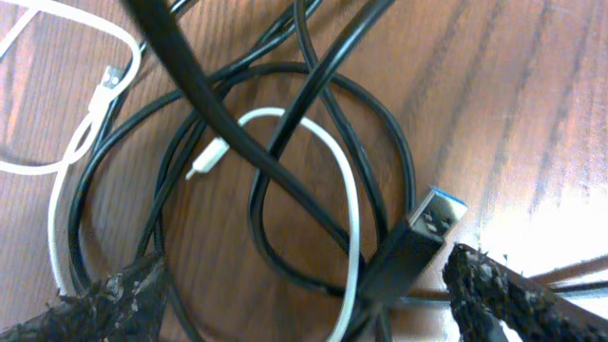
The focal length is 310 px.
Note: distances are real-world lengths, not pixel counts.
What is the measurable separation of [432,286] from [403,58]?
96 mm

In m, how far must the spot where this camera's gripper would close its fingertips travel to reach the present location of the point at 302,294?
0.04

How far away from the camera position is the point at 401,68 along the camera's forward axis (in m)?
0.13

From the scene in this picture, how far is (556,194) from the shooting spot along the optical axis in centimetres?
11.5

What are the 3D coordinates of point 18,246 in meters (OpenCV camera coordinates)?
(-0.165, 0.045, 0.179)

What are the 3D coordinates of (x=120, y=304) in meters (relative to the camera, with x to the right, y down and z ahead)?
(-0.041, 0.030, 0.069)

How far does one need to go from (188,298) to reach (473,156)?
143 mm

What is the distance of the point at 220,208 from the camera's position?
148 mm

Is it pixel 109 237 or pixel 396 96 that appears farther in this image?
pixel 109 237

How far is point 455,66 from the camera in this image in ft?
0.42

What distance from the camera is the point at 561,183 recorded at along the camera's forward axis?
115mm

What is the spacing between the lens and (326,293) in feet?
0.43

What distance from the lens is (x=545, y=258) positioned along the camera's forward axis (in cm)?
11.4

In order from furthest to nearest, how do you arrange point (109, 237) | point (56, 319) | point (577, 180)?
1. point (109, 237)
2. point (577, 180)
3. point (56, 319)

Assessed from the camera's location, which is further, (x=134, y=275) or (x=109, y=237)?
(x=109, y=237)

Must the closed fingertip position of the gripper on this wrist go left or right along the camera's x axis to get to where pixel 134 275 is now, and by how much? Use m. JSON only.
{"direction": "left", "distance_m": 0.042}

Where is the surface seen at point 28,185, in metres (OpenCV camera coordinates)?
(-0.162, 0.010, 0.181)

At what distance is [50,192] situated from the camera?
6.95 inches

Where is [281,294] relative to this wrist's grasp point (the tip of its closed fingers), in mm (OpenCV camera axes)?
(-9, 21, 42)

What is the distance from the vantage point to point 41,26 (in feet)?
0.63

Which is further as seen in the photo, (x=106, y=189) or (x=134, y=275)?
(x=106, y=189)

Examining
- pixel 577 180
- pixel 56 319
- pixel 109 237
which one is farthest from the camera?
pixel 109 237

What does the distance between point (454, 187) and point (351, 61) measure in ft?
0.23

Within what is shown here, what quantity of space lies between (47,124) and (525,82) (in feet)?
0.81

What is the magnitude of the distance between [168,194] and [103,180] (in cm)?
4.4

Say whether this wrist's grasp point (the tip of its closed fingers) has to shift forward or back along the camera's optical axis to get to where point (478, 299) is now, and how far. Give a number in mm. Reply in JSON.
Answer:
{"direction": "back", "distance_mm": 17}

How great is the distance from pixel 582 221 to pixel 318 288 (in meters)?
0.10
